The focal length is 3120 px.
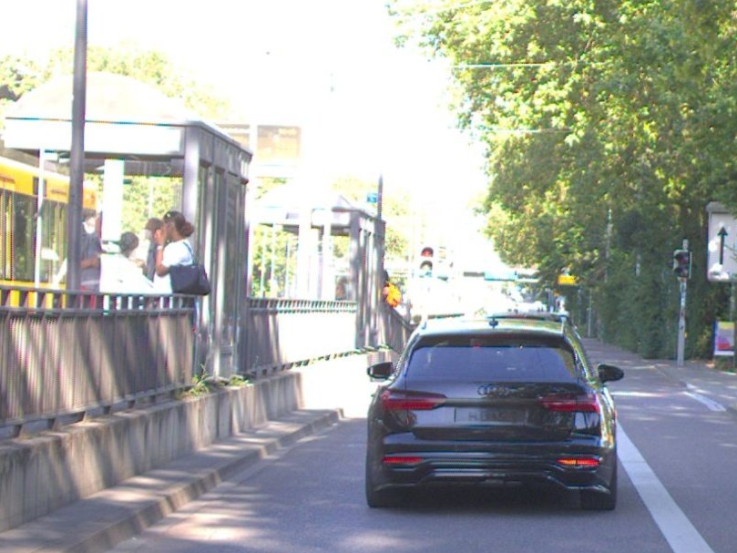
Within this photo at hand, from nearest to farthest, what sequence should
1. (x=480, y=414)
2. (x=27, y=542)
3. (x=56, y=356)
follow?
(x=27, y=542)
(x=56, y=356)
(x=480, y=414)

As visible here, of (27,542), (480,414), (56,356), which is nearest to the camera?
(27,542)

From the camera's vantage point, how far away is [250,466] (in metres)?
27.0

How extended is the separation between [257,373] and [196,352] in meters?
5.82

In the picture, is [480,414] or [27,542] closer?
[27,542]

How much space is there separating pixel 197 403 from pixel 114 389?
417cm

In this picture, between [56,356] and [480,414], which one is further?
[480,414]

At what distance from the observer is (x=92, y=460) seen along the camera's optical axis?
68.8ft

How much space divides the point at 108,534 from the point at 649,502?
6.28m

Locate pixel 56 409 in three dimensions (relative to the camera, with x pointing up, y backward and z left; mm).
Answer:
(-857, -20362, 2020)

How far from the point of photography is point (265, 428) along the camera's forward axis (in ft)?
109

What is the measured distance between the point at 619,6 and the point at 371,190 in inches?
1026

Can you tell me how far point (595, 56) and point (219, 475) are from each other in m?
54.3

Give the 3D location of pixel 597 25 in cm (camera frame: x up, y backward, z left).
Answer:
(622, -7800, -570)

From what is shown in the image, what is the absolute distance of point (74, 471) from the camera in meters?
20.3

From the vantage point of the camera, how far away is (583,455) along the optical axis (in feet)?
71.4

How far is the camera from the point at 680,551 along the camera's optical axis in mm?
19027

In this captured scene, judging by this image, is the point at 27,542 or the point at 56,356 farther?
the point at 56,356

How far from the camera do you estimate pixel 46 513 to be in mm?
19141

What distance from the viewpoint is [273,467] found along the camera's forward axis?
92.3 ft

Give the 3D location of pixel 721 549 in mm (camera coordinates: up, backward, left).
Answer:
(-1682, -19227, -2183)

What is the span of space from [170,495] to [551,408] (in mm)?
2815

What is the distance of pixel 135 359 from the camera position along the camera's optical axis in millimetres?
23916
